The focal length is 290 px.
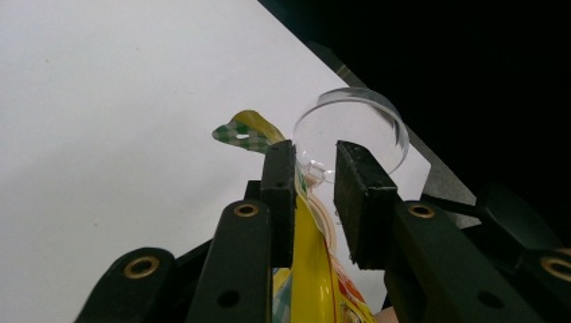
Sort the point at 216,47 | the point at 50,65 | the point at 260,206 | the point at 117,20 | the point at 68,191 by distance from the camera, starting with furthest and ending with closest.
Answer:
the point at 216,47 → the point at 117,20 → the point at 50,65 → the point at 68,191 → the point at 260,206

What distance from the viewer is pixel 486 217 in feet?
1.230

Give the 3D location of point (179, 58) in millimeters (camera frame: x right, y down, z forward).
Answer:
(-125, -123, 345)

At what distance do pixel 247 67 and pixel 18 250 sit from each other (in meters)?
0.295

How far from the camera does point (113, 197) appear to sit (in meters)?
0.254

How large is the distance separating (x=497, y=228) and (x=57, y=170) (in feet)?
1.604

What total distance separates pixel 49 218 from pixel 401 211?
0.874ft

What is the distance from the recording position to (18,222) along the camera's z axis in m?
0.218

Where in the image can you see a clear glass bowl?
[357,124]

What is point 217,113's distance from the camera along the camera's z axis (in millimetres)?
338

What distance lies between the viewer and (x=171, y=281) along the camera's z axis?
6.0 cm

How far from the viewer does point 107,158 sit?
265mm

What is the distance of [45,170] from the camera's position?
9.44 inches

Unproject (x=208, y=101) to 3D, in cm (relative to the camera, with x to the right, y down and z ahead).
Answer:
(-9.0, -7.0, 33.8)

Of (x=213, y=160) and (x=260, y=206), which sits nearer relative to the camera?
(x=260, y=206)

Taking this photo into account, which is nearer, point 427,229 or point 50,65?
point 427,229

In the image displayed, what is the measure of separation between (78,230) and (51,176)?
5.1 centimetres

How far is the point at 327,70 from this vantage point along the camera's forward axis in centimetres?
46.0
